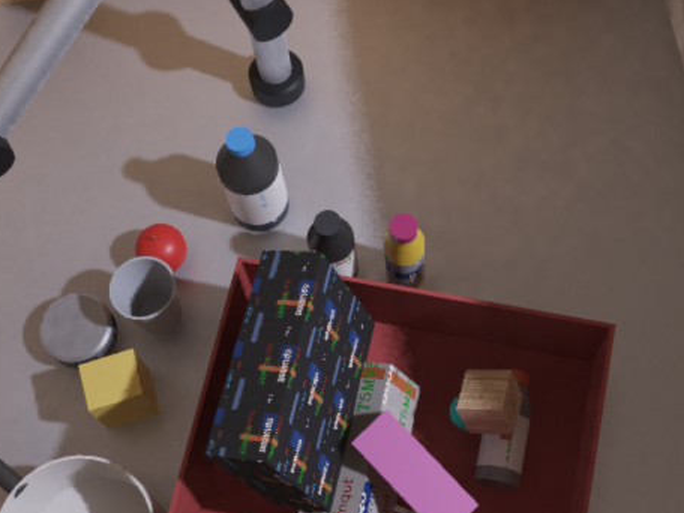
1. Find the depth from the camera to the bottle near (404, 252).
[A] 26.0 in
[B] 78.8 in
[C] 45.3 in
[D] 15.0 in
C
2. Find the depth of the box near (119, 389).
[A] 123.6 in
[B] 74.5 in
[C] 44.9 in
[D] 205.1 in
C
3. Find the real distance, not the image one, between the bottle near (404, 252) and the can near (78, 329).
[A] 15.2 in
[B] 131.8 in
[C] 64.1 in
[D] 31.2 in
A
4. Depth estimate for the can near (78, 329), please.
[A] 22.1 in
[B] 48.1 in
B
